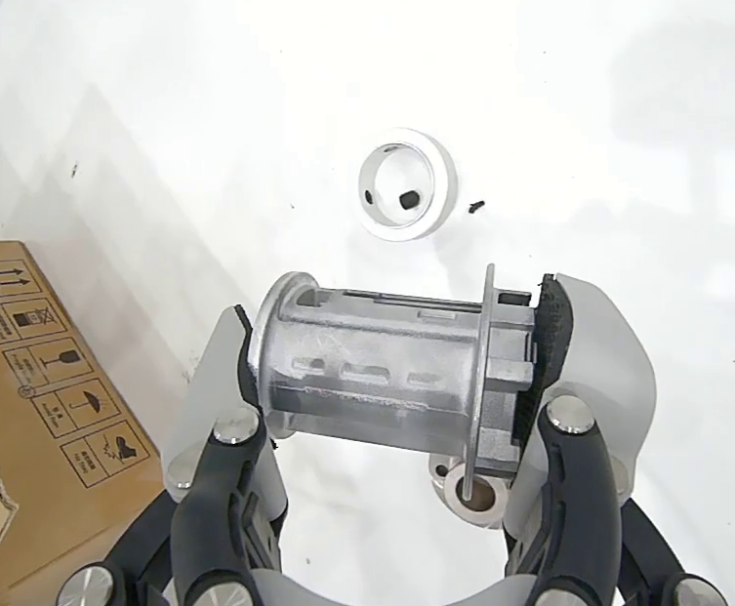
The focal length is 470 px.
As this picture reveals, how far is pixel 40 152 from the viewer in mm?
351

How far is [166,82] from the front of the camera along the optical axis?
282mm

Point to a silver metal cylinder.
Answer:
[389,377]

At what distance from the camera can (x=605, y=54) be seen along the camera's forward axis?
17.1 centimetres

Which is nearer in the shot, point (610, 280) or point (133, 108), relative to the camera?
point (610, 280)

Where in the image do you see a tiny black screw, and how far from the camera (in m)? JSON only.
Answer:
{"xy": [478, 205], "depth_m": 0.206}

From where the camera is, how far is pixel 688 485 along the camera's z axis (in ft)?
0.602

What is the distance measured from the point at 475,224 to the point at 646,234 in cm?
7.2

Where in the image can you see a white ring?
(404, 192)

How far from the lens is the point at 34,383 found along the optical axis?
0.318m

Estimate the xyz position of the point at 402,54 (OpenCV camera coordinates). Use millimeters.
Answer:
(14, -114, 211)

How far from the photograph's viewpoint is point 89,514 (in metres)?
0.288

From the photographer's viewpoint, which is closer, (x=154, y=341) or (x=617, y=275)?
(x=617, y=275)

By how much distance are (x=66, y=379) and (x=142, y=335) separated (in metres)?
0.062

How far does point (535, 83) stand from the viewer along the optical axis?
0.610 ft

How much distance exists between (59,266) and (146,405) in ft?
0.407

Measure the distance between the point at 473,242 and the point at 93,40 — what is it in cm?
27.9

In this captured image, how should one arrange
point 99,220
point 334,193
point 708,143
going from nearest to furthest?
point 708,143, point 334,193, point 99,220

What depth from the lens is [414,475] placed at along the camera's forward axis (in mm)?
245

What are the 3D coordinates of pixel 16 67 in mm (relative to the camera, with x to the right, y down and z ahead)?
(-257, -171, 349)
